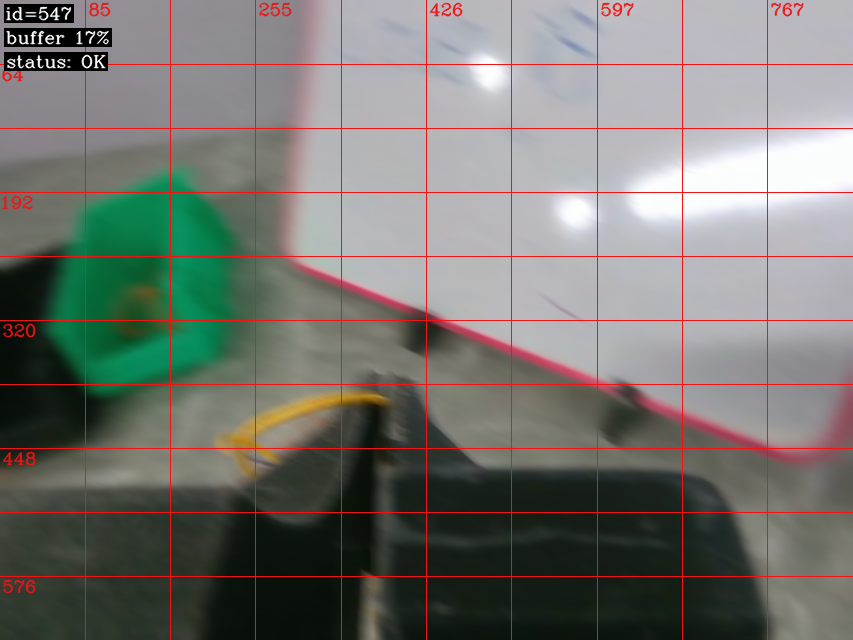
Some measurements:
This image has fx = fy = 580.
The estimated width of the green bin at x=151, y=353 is 176 mm.
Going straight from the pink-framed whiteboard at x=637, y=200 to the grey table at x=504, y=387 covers 155 mm.
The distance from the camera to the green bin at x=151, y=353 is 473 mm.
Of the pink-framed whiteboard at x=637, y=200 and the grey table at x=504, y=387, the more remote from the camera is the grey table.
